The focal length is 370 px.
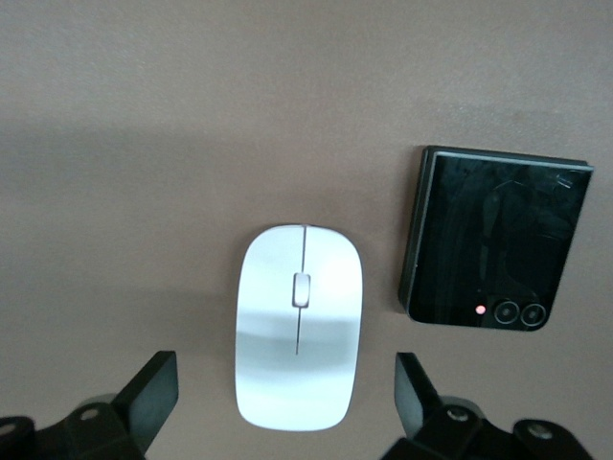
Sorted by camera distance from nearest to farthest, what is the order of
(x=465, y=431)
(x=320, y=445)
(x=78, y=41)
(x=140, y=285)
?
(x=465, y=431) < (x=78, y=41) < (x=140, y=285) < (x=320, y=445)

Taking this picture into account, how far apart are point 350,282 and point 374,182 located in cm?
4.8

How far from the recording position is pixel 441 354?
7.76 inches

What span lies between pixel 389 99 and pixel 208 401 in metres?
0.181

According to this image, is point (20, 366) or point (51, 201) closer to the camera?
point (51, 201)

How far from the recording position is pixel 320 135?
169 millimetres

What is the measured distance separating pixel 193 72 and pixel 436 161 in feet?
0.368

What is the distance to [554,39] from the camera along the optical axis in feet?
0.526

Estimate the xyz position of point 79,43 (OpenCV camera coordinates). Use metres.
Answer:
(-0.099, -0.082, 0.158)

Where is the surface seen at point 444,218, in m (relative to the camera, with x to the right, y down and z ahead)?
(0.061, -0.007, 0.167)

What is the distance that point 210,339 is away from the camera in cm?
19.3

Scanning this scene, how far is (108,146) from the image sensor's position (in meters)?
0.168

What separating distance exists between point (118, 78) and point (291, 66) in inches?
2.99

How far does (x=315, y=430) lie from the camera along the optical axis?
0.685 feet

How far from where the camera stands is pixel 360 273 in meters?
0.163

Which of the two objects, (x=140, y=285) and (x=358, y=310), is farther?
(x=140, y=285)

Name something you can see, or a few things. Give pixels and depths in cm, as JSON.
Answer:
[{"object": "mouse", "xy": [299, 327], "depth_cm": 16.5}]

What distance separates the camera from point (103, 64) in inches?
6.29
